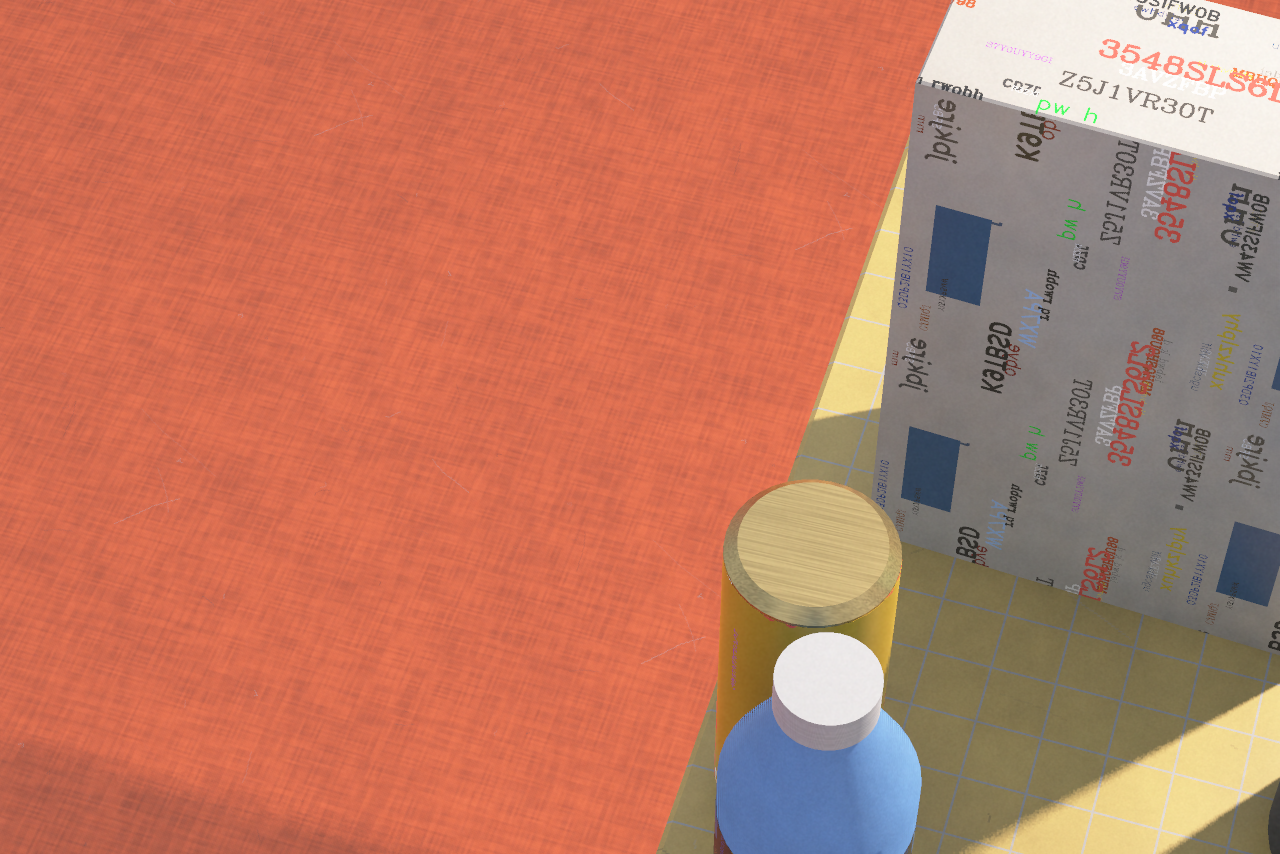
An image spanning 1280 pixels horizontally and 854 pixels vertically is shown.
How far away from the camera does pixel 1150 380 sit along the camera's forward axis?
93.8 cm

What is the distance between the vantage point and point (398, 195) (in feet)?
7.508

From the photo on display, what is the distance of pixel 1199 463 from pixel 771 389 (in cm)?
121.8

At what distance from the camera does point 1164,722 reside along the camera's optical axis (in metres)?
1.008

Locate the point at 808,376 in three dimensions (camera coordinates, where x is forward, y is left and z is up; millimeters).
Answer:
(2183, -122, 37)

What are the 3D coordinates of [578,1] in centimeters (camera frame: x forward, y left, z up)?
(241.5, 4.9, 34.1)

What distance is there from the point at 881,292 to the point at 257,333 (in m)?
1.147

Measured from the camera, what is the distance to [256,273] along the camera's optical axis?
2.241m

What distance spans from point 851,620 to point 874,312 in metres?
0.259

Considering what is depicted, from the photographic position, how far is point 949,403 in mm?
983

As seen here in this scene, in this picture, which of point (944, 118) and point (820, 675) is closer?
point (820, 675)

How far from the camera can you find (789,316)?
2.217 metres

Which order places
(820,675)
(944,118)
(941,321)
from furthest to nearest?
(941,321), (944,118), (820,675)

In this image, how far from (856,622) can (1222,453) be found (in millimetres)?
150

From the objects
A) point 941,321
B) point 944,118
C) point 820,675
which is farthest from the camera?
point 941,321

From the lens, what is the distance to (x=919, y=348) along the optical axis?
0.967 metres

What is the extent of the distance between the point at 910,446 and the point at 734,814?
0.657ft

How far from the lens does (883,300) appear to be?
111.9 centimetres

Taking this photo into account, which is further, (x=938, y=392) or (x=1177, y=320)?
(x=938, y=392)

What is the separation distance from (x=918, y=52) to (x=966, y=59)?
151.8 cm

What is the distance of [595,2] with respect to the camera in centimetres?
241.4

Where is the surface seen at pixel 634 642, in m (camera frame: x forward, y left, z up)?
(2.043, 0.004, -0.146)
